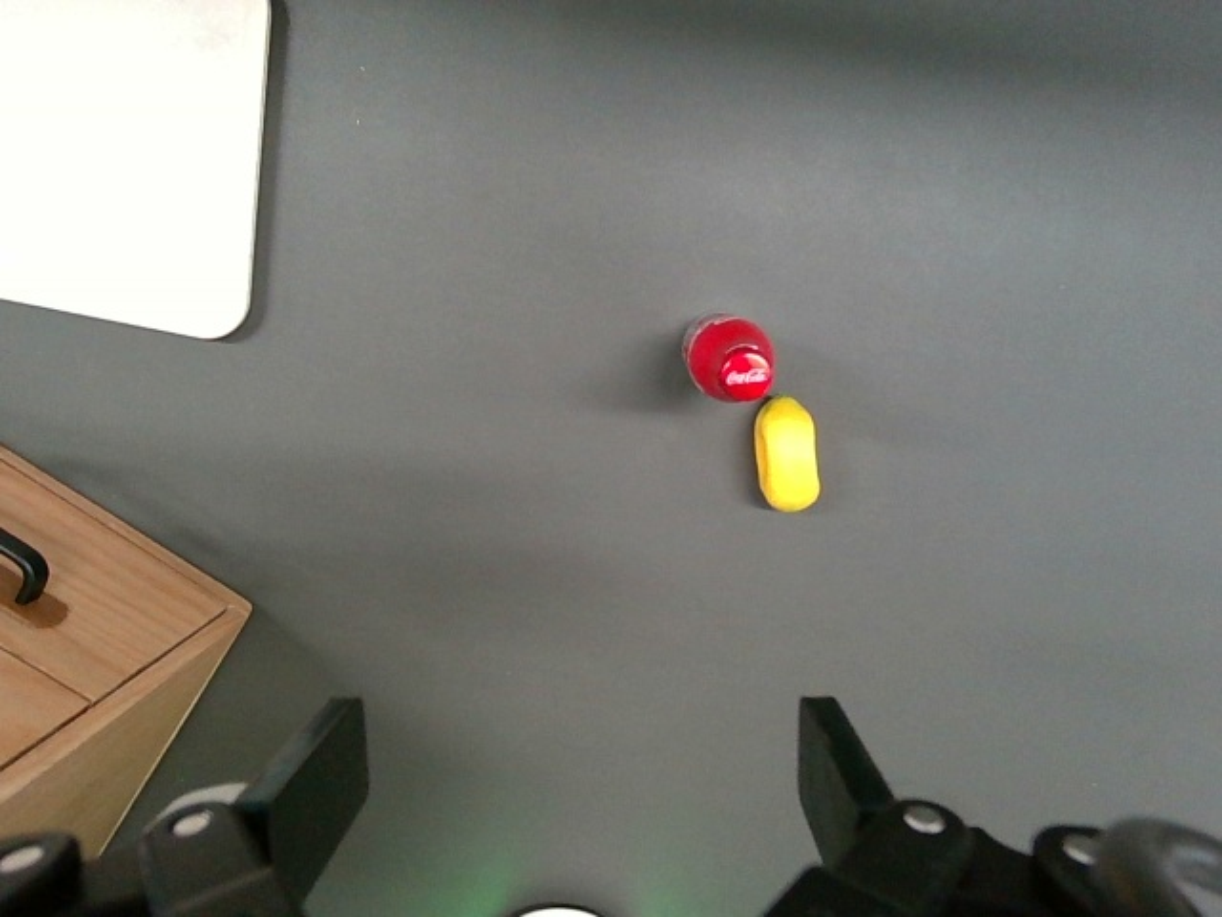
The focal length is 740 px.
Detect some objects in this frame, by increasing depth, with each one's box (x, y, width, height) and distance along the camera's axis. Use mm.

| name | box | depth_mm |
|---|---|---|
| red Coca-Cola bottle | [682, 313, 93, 88] | 388 |
| wooden drawer cabinet | [0, 449, 250, 407] | 463 |
| yellow oval object | [754, 395, 67, 117] | 518 |
| white rectangular board | [0, 0, 271, 338] | 523 |

